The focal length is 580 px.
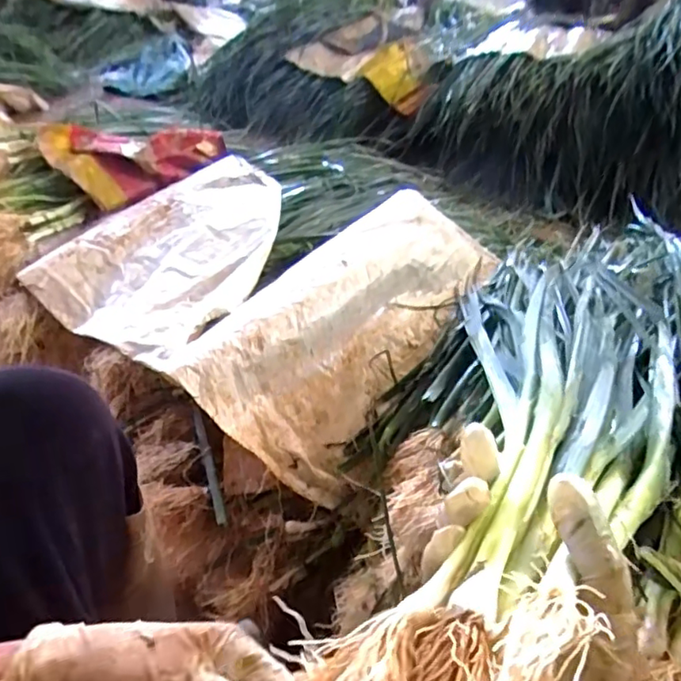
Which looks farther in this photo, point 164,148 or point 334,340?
point 164,148

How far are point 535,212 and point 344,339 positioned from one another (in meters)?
1.04

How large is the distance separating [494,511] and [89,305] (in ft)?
2.41

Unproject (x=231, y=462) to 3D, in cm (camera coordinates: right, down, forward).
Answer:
(-12.4, 13.9, 66.1)

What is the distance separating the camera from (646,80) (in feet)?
5.12

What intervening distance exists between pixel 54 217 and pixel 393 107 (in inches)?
49.83

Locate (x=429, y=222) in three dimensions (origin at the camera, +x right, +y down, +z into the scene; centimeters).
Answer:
(14.7, -19.5, 95.9)

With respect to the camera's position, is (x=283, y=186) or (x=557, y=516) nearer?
(x=557, y=516)

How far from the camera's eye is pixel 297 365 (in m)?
0.69

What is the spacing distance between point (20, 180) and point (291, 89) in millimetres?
1325

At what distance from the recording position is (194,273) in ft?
2.81

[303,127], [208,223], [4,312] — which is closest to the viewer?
[4,312]

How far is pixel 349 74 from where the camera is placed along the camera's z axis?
215.3cm

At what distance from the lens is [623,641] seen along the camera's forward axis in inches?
9.52

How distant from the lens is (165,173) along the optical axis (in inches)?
45.41

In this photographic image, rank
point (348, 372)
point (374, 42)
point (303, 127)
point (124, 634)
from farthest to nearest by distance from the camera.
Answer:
point (374, 42) → point (303, 127) → point (348, 372) → point (124, 634)

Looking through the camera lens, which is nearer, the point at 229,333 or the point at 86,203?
the point at 229,333

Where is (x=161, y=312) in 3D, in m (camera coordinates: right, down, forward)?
(-0.243, -0.038, 0.787)

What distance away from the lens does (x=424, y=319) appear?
838 mm

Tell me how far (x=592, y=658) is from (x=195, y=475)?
50.5 cm

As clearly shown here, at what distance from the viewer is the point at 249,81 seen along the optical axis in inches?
85.08

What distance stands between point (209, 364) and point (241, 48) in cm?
191.2

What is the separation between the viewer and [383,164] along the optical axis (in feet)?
4.30
